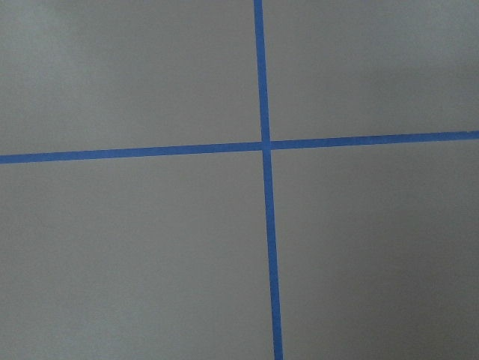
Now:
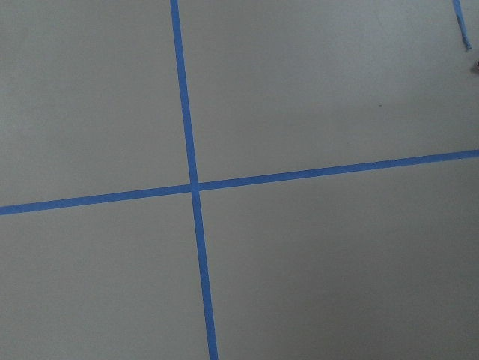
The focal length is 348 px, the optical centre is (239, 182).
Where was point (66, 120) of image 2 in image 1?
[137, 65]
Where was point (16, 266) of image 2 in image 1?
[85, 212]
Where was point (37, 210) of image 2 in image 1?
[105, 157]
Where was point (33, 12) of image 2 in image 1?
out of view
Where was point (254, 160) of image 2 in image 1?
[333, 119]
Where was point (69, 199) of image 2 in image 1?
[138, 149]
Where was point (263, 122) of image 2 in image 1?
[347, 78]
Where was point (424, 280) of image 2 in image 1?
out of view
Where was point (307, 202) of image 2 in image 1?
[388, 170]
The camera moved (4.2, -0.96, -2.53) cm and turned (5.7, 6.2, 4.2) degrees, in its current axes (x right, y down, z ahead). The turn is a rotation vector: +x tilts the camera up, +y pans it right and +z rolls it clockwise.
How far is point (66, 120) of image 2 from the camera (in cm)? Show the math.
Same point in image 1: (137, 65)
Lens distortion: small
Corrected for the turn = (137, 65) rotated by (-5.7, -6.2, -4.2) degrees = (91, 108)
Disparity in x = 91 - 66 = 25 px
Pixels from centre = 91 - 239 = -148 px
Depth = (focal length * move right - pixels from centre * move ahead) / disparity = (348 * 4.2 - (-148) * (-2.53)) / 25 = (1461.6 - 374.44) / 25 = 1087.16 / 25 = 43.5 cm
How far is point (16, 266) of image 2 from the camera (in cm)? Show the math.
Same point in image 1: (85, 212)
Lens distortion: small
Corrected for the turn = (85, 212) rotated by (-5.7, -6.2, -4.2) degrees = (39, 264)
Disparity in x = 39 - 16 = 23 px
Pixels from centre = 39 - 239 = -200 px
Depth = (focal length * move right - pixels from centre * move ahead) / disparity = (348 * 4.2 - (-200) * (-2.53)) / 23 = (1461.6 - 506) / 23 = 955.6 / 23 = 41.5 cm
